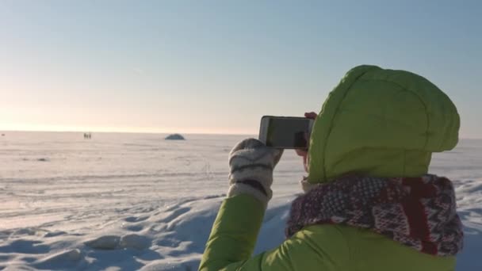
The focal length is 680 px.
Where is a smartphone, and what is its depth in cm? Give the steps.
Position in the image: (285, 131)
Edge pixels: (259, 130), (311, 132)
Apparent span = sqrt((311 - 259)^2 + (132 - 130)^2) = 52 px
True span ≈ 12.0 cm
Distance from the camera = focal length * true span / apparent span = 680 * 12.0 / 52 = 156.9 cm
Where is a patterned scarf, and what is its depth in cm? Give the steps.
Position in the image: (386, 211)
Edge pixels: (294, 201), (459, 219)
Apparent span = sqrt((459 - 294)^2 + (219 - 201)^2) = 166 px
True span ≈ 31.0 cm
Distance from the camera = focal length * true span / apparent span = 680 * 31.0 / 166 = 127.0 cm
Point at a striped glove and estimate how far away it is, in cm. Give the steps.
Position in the image: (252, 169)
Edge pixels: (250, 194), (255, 139)
Apparent span = sqrt((255 - 250)^2 + (194 - 139)^2) = 55 px
True span ≈ 12.2 cm
Distance from the camera = focal length * true span / apparent span = 680 * 12.2 / 55 = 150.8 cm
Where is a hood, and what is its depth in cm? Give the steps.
Position in the image: (381, 126)
Edge pixels: (310, 145), (454, 105)
Apparent span = sqrt((454 - 310)^2 + (145 - 105)^2) = 149 px
True span ≈ 28.7 cm
Distance from the camera = focal length * true span / apparent span = 680 * 28.7 / 149 = 131.0 cm
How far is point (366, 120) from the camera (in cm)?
128.0
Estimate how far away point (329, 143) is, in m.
1.315
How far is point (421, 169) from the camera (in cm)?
133.4
